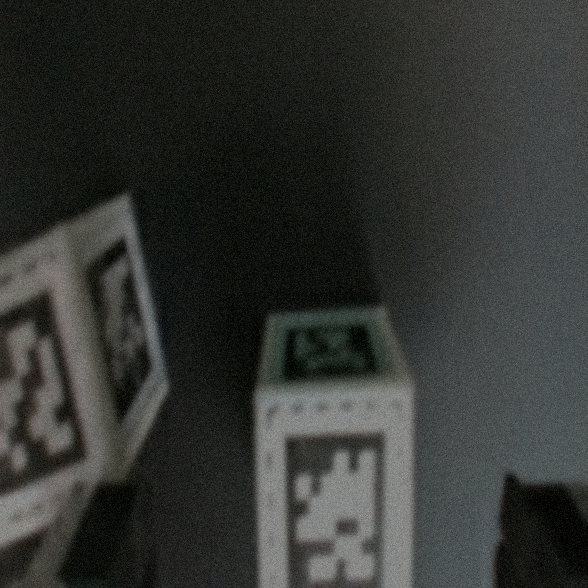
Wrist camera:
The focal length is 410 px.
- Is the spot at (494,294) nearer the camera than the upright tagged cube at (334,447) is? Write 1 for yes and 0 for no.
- 0
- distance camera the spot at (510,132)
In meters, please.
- Its depth is about 0.101 m.
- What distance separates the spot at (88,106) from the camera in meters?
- The camera is 0.101 m from the spot at (88,106).
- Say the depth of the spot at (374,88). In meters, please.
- 0.100 m from the camera.
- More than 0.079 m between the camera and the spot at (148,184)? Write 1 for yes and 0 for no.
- 1
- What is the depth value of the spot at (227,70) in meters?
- 0.100 m.
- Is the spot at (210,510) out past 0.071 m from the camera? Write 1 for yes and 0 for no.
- 1
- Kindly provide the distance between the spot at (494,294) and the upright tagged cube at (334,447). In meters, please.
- I'd say 0.053 m.
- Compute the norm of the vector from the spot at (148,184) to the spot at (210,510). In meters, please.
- Roughly 0.053 m.
